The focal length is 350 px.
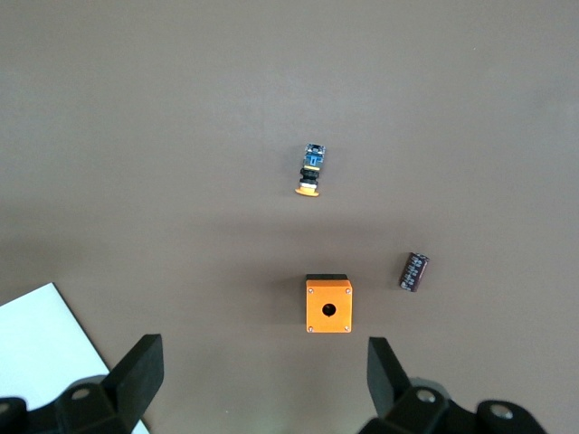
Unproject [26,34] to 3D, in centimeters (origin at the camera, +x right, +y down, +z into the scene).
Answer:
(-42.0, -29.1, 55.1)

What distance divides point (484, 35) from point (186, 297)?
2.139 ft

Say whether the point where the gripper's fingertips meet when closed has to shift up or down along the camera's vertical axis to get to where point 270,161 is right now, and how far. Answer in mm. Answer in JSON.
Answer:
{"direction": "up", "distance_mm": 154}

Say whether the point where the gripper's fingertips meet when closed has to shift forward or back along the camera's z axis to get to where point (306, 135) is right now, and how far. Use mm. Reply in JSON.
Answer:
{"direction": "forward", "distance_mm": 406}

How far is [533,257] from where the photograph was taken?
59.9cm

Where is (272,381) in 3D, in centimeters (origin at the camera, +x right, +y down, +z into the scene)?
(-3.6, 30.4, 65.1)

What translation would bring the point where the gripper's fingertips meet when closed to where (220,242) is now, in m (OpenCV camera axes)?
(-0.113, -0.018, 0.442)

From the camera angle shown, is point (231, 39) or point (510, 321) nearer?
point (231, 39)

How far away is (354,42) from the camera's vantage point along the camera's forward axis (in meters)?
0.543

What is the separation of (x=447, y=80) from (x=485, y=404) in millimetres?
561

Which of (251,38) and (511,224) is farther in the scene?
(511,224)

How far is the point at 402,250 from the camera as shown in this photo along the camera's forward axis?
0.602 meters

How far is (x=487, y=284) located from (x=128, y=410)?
63.3 centimetres

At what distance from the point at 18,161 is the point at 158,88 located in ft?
0.901

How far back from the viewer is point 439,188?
0.581m

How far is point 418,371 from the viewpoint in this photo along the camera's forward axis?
0.642m

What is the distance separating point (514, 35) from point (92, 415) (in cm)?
68.3

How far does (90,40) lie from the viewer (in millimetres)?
551

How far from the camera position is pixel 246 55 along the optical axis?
0.550 m

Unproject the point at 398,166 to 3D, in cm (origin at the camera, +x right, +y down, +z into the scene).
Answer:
(17.6, -8.5, 57.6)

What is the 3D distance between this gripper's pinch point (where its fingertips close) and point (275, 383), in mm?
549

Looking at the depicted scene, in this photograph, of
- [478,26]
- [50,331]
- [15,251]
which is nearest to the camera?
[478,26]

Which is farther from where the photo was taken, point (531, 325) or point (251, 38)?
point (531, 325)

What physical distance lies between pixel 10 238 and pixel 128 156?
0.265 meters

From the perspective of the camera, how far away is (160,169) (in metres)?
0.585

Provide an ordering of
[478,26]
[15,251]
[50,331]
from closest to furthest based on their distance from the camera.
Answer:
[478,26] < [50,331] < [15,251]

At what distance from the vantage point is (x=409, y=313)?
0.622 metres
